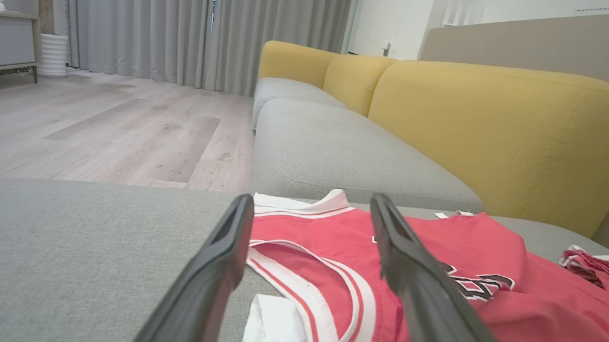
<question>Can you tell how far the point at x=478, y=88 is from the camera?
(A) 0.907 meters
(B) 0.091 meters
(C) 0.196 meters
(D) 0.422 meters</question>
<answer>(A) 0.907 meters</answer>
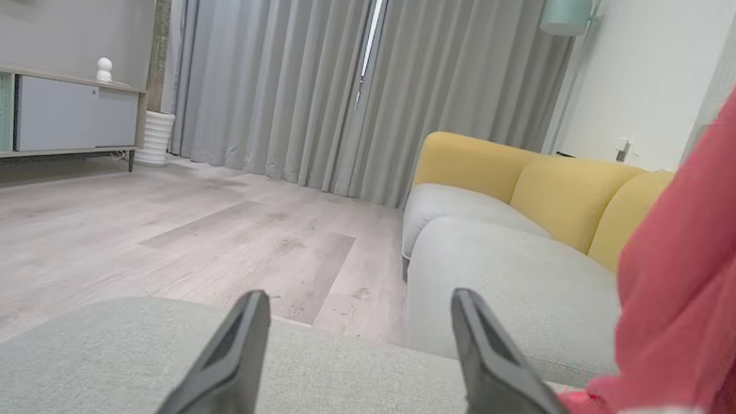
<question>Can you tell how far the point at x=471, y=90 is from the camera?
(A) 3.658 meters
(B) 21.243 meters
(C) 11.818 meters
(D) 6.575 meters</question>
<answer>(A) 3.658 meters</answer>
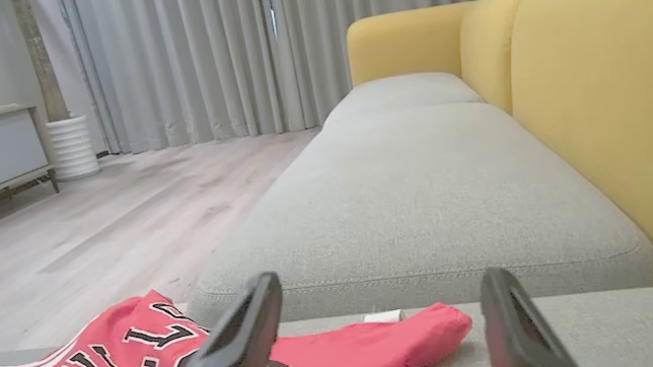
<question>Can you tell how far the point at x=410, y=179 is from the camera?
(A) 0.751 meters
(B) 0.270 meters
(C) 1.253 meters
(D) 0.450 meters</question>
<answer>(A) 0.751 meters</answer>
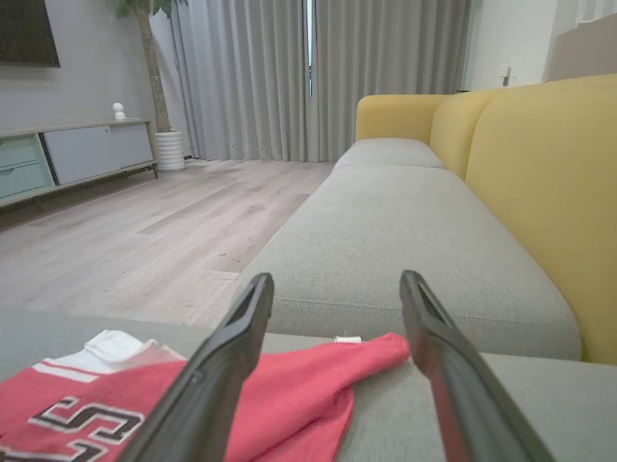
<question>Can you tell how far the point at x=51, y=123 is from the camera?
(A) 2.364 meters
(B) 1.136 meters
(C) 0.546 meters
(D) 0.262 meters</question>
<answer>(A) 2.364 meters</answer>
